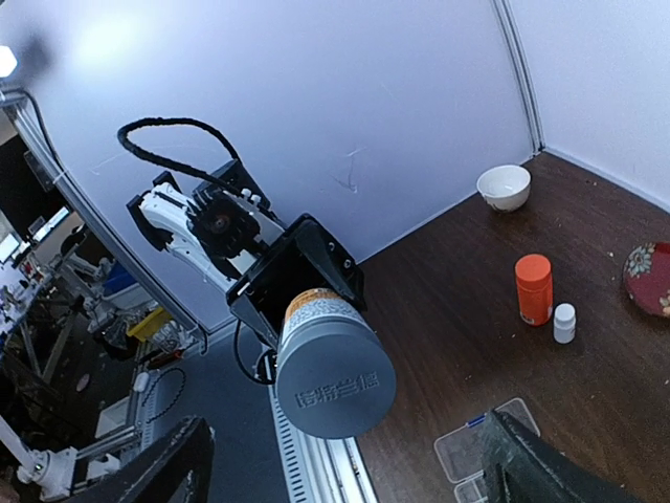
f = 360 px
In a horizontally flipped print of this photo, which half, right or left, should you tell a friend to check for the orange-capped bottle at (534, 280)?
left
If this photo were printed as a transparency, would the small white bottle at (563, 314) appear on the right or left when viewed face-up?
right
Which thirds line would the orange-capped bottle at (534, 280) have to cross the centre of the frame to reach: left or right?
left
